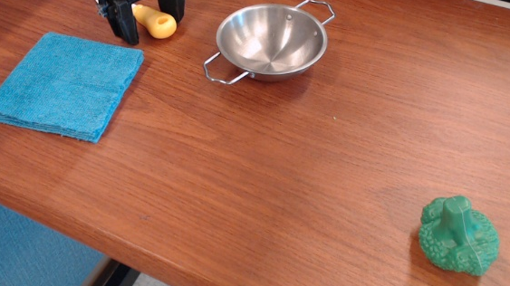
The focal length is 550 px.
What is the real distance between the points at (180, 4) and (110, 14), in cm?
7.6
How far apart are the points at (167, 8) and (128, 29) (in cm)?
6.3
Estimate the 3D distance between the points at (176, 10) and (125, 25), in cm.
6.3
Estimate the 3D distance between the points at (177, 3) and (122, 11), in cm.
6.5
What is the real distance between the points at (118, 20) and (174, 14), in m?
0.071
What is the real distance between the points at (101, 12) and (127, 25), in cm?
2.6
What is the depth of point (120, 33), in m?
0.520
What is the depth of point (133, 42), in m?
0.514
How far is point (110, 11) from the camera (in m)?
0.487
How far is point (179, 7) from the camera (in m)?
0.537
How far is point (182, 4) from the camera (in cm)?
53.8
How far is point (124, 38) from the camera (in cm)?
51.9
